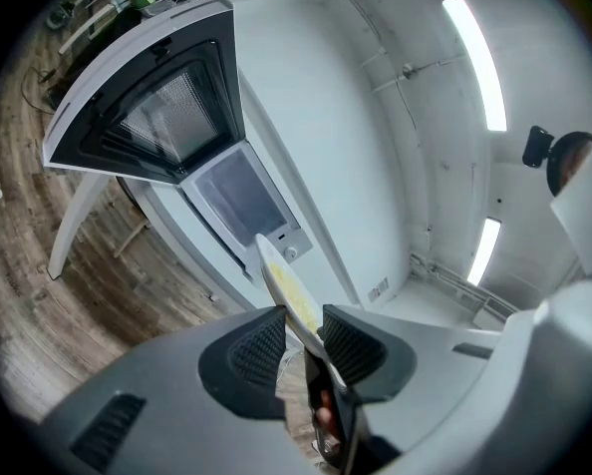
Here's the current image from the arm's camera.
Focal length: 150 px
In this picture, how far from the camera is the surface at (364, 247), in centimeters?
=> 227 centimeters.
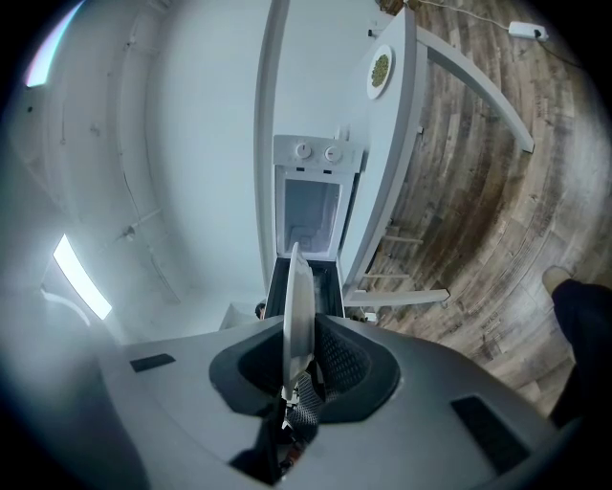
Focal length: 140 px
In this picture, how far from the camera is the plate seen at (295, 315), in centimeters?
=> 9 centimeters.
